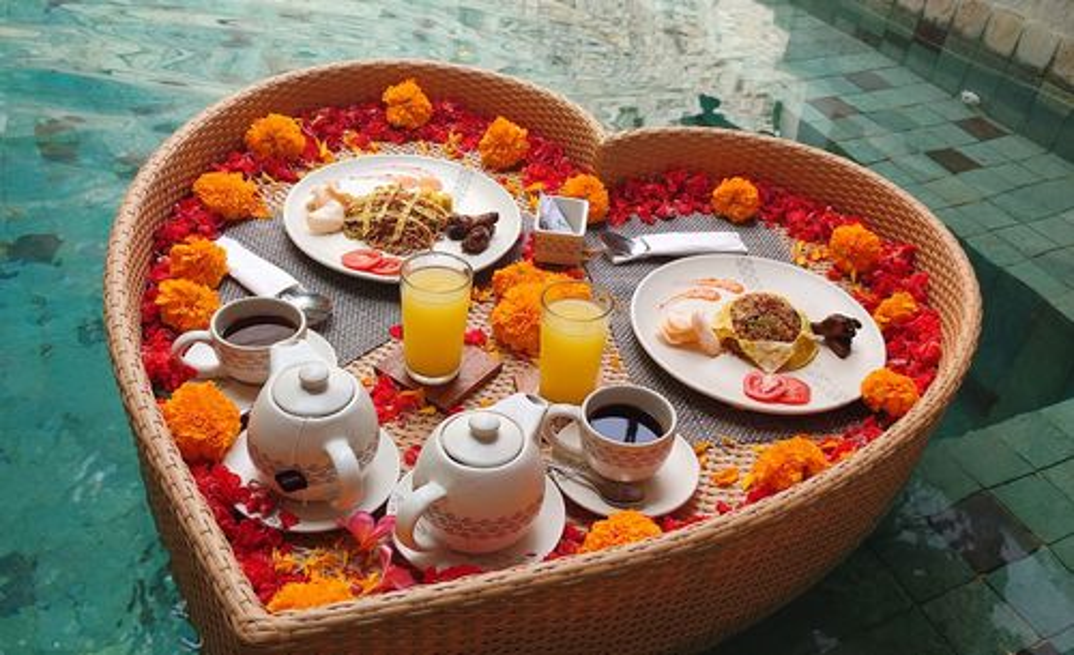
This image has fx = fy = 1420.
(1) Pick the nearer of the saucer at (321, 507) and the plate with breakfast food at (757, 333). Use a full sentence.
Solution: Looking at the saucer at (321, 507) and the plate with breakfast food at (757, 333), the camera sits closer to the saucer.
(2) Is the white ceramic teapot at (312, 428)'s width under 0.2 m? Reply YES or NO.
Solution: YES.
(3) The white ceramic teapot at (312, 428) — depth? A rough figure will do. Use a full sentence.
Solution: Relative to the camera, the white ceramic teapot at (312, 428) sits at a depth of 1.2 m.
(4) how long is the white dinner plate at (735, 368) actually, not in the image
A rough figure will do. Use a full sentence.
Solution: The maximum extent of the white dinner plate at (735, 368) is roughly 0.3 m.
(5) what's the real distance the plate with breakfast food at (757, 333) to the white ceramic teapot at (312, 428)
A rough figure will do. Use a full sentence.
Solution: The actual distance between the plate with breakfast food at (757, 333) and the white ceramic teapot at (312, 428) is close to 0.5 m.
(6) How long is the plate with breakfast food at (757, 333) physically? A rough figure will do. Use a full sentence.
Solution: The physical length of the plate with breakfast food at (757, 333) comes to roughly 0.3 m.
